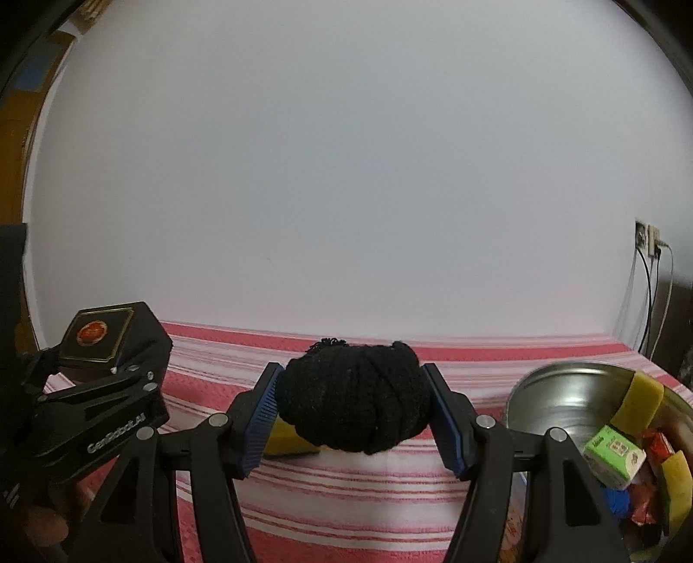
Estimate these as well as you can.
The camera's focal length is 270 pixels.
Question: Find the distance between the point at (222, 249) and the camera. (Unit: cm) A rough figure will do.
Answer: about 40 cm

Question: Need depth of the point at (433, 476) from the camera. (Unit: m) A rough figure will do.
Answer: about 0.19 m

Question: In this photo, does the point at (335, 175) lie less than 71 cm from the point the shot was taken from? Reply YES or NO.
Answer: YES

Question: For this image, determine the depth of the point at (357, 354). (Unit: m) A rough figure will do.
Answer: about 0.10 m

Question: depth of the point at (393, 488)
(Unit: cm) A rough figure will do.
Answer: about 18 cm

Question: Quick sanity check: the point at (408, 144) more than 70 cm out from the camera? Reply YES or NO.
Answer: NO

